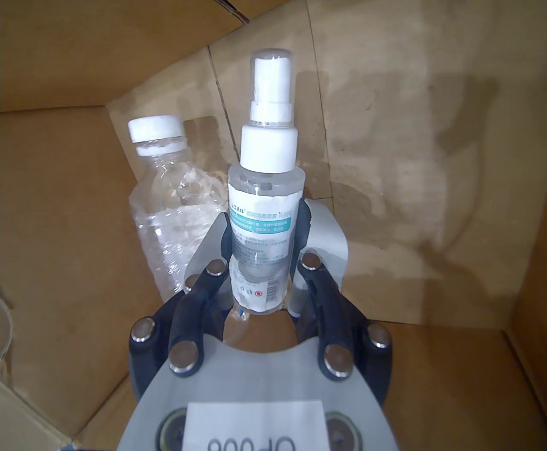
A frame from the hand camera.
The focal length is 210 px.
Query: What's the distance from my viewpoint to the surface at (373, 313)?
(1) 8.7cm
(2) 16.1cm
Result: (2) 16.1cm
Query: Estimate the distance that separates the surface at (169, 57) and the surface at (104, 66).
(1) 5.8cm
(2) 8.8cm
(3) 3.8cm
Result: (3) 3.8cm
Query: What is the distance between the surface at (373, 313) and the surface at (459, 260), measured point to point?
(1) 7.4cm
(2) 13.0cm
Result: (1) 7.4cm
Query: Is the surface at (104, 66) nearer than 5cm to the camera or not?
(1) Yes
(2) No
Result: (2) No
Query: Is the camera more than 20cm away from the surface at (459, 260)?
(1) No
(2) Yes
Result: (1) No
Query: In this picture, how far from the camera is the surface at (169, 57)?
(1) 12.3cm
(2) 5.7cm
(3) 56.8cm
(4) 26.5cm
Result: (1) 12.3cm
